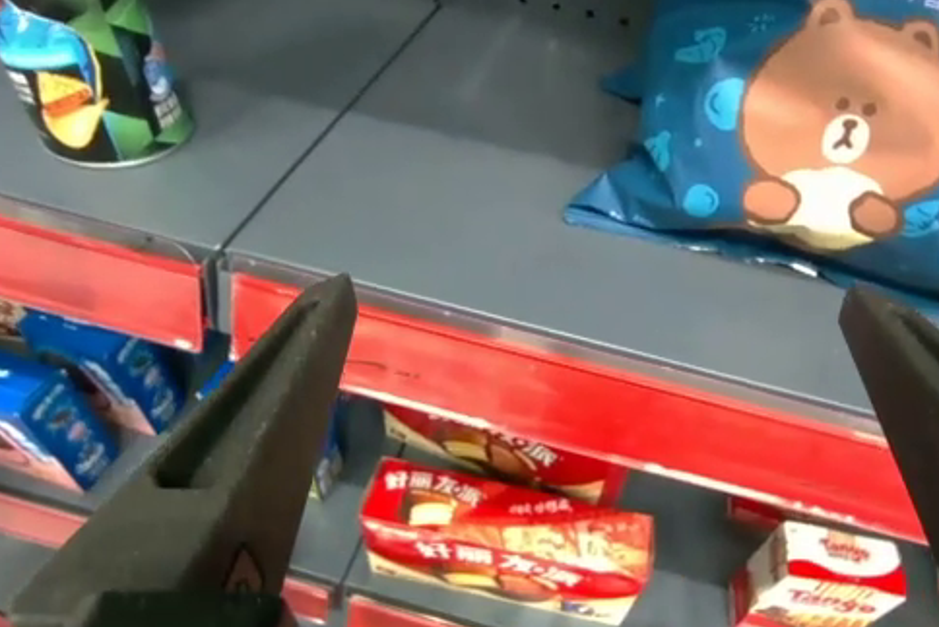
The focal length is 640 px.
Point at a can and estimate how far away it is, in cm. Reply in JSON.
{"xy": [66, 20], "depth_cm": 25.2}
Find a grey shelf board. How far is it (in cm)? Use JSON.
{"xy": [420, 202], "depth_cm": 29.7}
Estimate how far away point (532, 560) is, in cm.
50.3
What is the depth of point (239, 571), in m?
0.07
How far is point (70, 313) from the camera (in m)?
0.29
